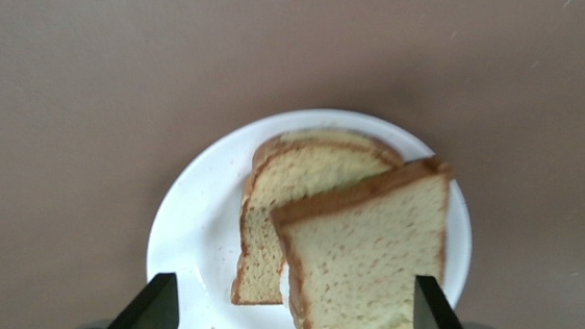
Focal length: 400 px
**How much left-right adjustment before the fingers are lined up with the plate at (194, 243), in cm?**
7.8 left

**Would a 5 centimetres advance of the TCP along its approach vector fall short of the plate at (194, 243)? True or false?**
true

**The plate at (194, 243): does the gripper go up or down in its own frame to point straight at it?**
down

